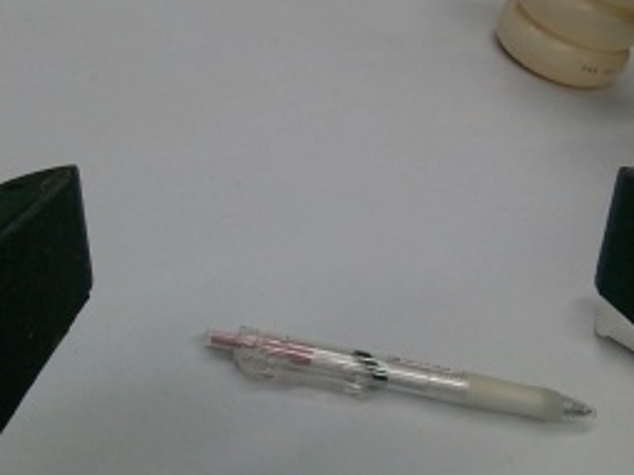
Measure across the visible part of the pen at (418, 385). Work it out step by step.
Real size ≈ 15.0 cm
Edge pixels: (207, 343), (588, 420)
Size in the image = √((588 − 207)² + (420 − 343)²) = 389 px
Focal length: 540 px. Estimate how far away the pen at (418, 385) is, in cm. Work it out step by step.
Distance = focal length × real size / size in the image = 540 × 15.0 / 389 = 20.8 cm
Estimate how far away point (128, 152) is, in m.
0.256
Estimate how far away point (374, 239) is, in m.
0.252
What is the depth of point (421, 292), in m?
0.236
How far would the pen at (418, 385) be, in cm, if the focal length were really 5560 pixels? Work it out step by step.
Distance = focal length × real size / size in the image = 5560 × 15.0 / 389 = 214.4 cm
